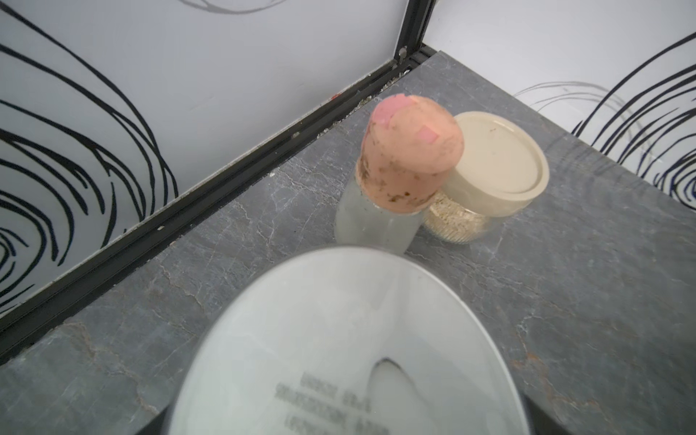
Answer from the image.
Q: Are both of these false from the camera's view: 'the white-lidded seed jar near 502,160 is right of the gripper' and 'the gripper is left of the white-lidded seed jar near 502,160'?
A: no
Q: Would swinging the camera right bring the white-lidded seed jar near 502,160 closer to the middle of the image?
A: yes
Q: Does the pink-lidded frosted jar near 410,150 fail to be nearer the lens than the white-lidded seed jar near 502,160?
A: no
